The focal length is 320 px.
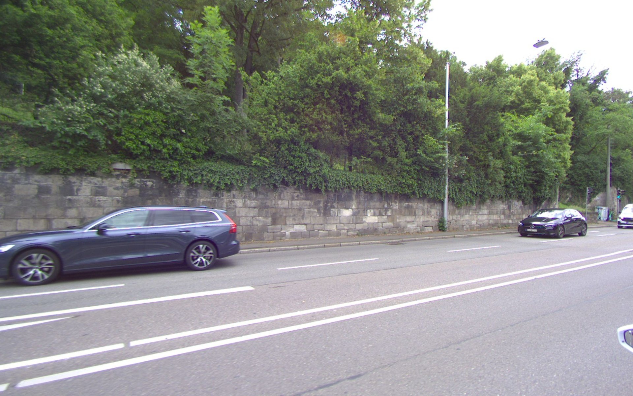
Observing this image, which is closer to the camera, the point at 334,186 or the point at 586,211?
the point at 334,186

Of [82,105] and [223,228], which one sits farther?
[82,105]

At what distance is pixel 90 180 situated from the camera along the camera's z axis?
9.45 m

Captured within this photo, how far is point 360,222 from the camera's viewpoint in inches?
578

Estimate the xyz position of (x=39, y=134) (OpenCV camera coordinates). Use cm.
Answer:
(-772, -174, 898)

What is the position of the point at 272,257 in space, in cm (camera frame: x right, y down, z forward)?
(-128, 149, 890)

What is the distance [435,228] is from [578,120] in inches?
1285

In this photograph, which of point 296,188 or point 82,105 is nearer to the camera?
point 82,105

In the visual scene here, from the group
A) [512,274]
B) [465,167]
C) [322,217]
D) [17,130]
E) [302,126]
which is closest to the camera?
[512,274]

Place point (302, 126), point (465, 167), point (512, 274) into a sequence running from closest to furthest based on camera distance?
point (512, 274)
point (302, 126)
point (465, 167)

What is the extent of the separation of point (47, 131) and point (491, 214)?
854 inches

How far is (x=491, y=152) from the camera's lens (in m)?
19.6

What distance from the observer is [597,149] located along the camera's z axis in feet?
120

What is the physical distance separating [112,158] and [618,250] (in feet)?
52.3

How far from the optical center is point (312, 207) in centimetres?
1338

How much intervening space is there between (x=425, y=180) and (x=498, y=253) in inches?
302

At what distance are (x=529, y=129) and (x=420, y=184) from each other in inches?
438

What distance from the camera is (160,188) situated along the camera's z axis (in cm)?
1040

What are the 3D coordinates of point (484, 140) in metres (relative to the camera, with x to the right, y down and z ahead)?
(9.89, -3.47, 19.43)

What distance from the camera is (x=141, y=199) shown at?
10.1 m

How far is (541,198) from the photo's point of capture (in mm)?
23742

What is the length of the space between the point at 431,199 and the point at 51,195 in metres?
15.8

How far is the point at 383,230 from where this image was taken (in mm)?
15345
